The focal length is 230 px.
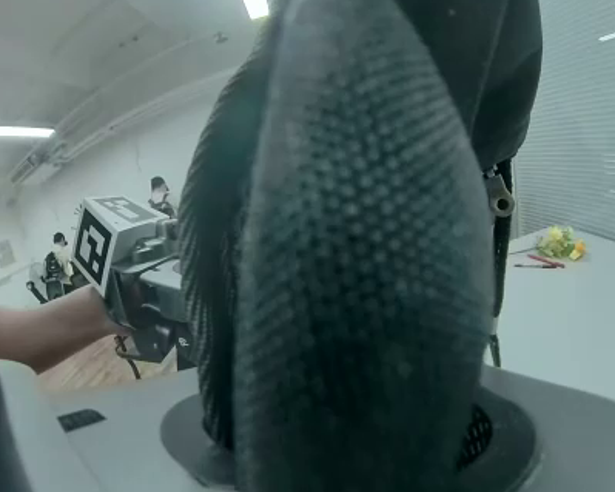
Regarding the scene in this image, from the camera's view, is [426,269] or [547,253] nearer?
[426,269]

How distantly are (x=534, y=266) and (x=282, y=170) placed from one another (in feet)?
2.891

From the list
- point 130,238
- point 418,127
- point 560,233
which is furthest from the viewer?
point 560,233

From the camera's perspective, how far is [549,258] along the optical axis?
1.750 feet

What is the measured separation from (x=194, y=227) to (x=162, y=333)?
18.1cm

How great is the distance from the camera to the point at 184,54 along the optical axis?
2.287 m

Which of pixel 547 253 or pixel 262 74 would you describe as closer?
pixel 262 74

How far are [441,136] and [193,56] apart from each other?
358.7 centimetres

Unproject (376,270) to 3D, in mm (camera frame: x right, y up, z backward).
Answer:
(16, -6, -51)

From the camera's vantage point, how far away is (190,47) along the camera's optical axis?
220.7cm

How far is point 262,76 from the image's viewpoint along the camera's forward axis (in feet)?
0.185

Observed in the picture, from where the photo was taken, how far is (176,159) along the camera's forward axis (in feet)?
10.610

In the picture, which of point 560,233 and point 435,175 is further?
point 560,233

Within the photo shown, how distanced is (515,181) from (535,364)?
1121 millimetres

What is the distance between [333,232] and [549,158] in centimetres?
129.6

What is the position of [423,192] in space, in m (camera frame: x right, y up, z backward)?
(0.027, 0.013, -0.050)

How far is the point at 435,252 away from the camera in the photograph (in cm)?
5.0

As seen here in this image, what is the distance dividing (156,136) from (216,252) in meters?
4.316

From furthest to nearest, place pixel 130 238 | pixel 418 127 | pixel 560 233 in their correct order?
1. pixel 560 233
2. pixel 130 238
3. pixel 418 127

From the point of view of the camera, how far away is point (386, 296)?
0.051 meters

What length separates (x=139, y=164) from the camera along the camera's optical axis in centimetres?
335.0

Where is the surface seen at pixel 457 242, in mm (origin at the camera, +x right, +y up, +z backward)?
(37, 1, -51)

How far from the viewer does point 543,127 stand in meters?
0.649
